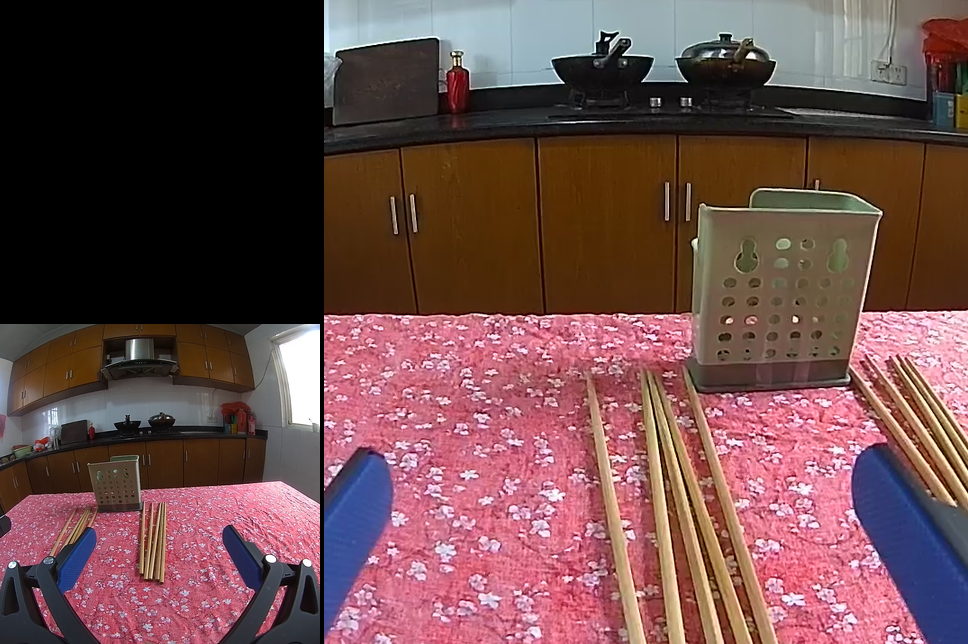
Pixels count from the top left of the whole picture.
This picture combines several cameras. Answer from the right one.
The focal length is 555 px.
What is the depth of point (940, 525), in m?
0.07
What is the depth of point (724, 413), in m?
0.39
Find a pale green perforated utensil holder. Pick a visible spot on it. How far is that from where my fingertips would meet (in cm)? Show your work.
Where the fingertips would meet: at (625, 444), depth: about 13.1 cm
Pale green perforated utensil holder: at (778, 288), depth: about 37.9 cm
Forward = object depth - fingertip depth = 37.9 - 13.1 = 24.8 cm
Right of the fingertips: about 10.7 cm
Down from the fingertips: about -4.3 cm
Distance = sqrt(forward^2 + right^2 + down^2) = sqrt(24.8^2 + 10.7^2 + (-4.3)^2) = 27.3 cm
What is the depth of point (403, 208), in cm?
142.4
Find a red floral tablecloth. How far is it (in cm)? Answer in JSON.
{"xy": [446, 433], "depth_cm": 35.7}
